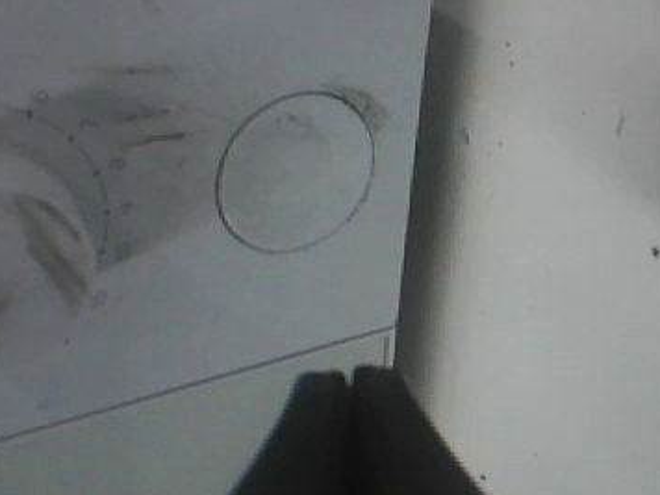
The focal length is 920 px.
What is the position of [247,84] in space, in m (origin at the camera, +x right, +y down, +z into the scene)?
(-0.016, -0.031, 0.173)

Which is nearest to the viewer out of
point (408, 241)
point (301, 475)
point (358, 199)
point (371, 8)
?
point (301, 475)

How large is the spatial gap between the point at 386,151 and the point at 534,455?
8.0cm

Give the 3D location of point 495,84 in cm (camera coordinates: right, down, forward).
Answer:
(3.7, -3.6, 20.3)

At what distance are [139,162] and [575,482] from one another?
0.116m

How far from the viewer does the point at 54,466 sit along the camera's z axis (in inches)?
7.73

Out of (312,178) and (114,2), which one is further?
(312,178)

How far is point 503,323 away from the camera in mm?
218

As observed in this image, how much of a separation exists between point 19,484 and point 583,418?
0.386ft

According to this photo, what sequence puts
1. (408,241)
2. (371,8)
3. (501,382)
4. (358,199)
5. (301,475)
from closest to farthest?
(301,475) < (371,8) < (358,199) < (501,382) < (408,241)

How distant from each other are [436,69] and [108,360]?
102mm

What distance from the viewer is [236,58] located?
0.555ft

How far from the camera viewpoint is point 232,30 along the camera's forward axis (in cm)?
16.7

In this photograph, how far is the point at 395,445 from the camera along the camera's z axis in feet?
0.315

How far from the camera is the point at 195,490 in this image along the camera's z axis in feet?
0.723

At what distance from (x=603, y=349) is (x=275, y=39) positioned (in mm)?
90

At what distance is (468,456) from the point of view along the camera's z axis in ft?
0.801

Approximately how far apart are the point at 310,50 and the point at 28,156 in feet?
0.183

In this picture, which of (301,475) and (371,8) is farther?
(371,8)

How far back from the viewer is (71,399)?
0.623 feet

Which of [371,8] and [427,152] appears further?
[427,152]

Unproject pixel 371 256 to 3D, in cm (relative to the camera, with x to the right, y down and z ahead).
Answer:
(0.9, 0.2, 20.9)

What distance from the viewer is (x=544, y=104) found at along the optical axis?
0.189 m
